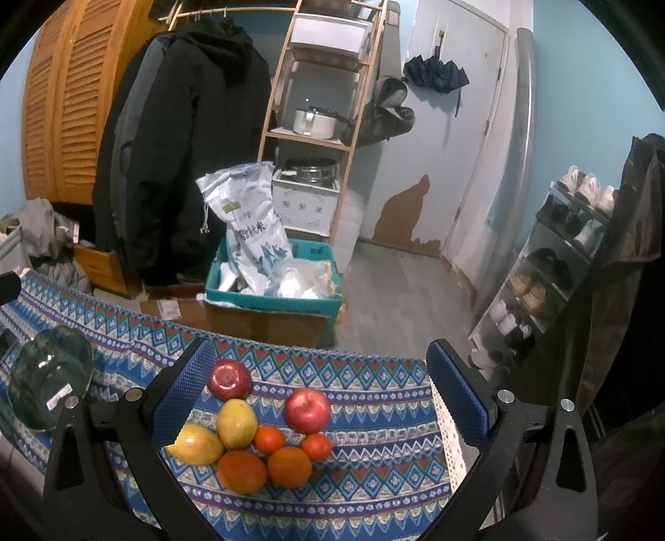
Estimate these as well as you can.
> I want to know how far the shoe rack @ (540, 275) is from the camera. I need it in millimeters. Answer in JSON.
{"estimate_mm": 773}
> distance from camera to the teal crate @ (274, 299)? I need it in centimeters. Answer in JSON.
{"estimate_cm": 61.1}
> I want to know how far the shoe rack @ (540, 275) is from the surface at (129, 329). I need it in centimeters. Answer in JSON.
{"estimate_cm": 134.8}
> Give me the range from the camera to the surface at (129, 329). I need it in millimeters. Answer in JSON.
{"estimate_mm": 396}
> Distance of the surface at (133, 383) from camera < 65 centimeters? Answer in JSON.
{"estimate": true}
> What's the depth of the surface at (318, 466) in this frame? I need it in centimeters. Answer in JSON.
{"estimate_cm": 30.4}
